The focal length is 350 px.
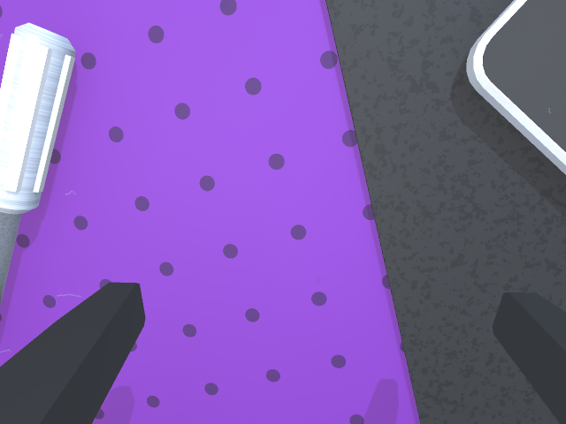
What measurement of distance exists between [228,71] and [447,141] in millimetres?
78

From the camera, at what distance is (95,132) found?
0.424 feet

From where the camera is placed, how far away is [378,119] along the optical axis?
0.12 metres

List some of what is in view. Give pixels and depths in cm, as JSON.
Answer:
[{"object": "screwdriver", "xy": [28, 124], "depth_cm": 11.4}]

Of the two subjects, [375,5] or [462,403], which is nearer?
[375,5]

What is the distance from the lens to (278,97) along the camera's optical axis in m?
0.12

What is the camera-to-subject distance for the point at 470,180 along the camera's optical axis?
117 mm

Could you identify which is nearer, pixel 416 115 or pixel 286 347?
pixel 416 115

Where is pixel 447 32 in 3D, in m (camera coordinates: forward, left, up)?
(0.109, -0.052, 0.057)

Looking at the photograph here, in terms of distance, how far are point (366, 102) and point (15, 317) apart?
0.545 ft

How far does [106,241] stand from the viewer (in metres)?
0.14

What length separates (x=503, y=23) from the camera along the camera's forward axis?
0.329 feet

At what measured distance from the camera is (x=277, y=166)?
0.12 m

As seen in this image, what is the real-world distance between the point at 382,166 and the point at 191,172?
0.07 metres

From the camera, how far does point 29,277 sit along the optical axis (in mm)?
143

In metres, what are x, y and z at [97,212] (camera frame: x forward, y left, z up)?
(0.135, 0.072, 0.000)

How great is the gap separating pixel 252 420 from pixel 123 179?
111 millimetres
